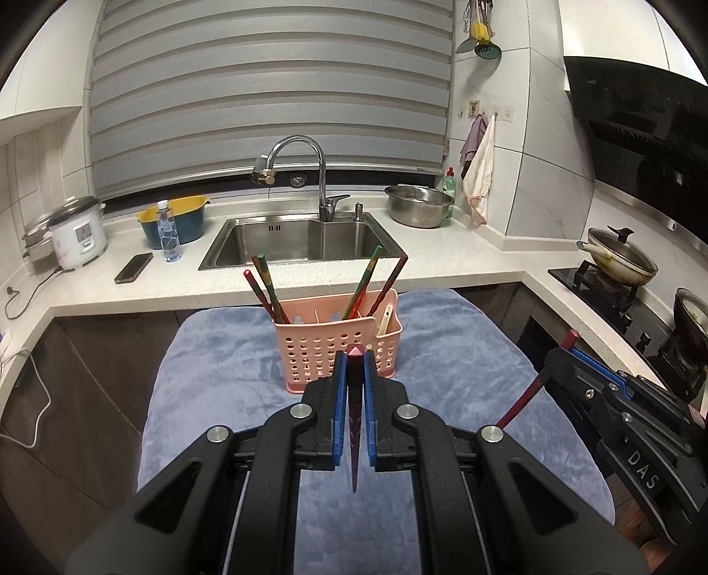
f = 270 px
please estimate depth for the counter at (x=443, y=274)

26.9 inches.

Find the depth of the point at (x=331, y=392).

3.6 inches.

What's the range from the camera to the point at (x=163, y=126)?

30.0 inches.

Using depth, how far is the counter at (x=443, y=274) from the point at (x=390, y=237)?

10.0 inches.

